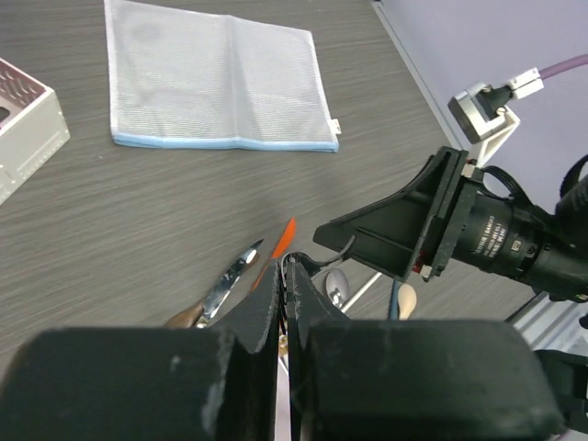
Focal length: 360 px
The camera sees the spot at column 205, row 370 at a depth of 32 millimetres.
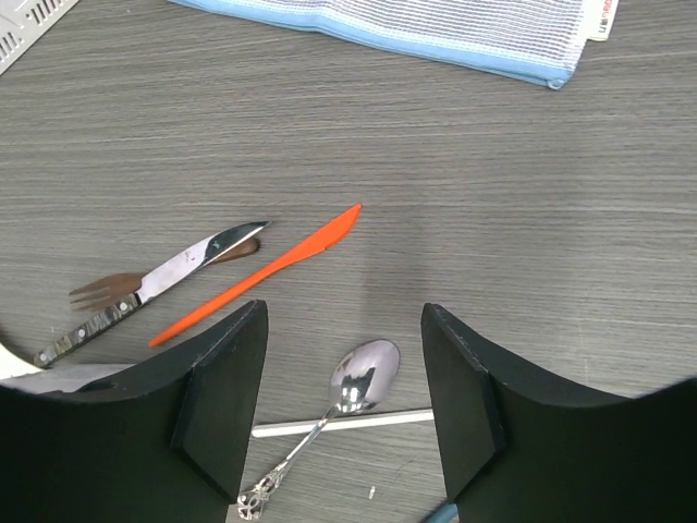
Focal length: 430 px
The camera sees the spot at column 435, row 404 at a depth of 129 millimetres.
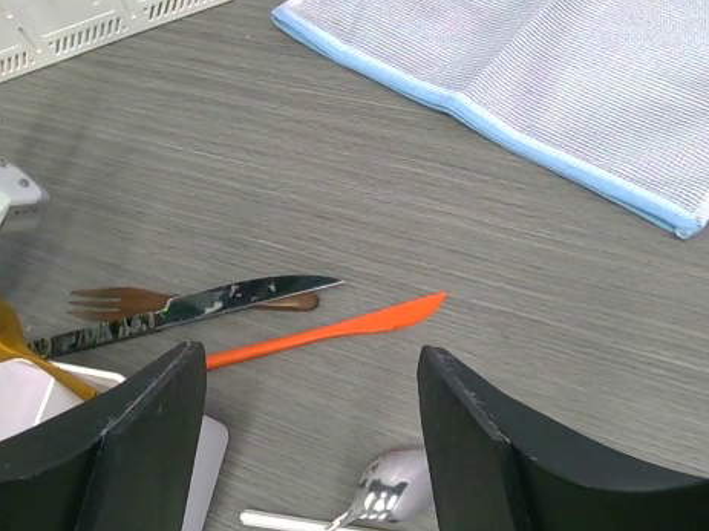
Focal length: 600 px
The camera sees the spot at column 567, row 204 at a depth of 372 millimetres.
